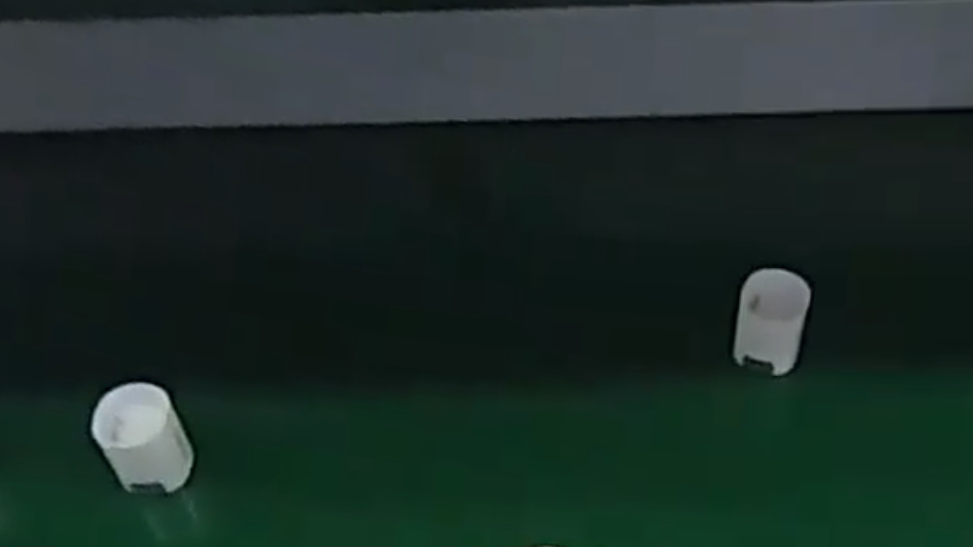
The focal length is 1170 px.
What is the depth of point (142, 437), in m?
0.451
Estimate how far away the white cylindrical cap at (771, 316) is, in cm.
50.2
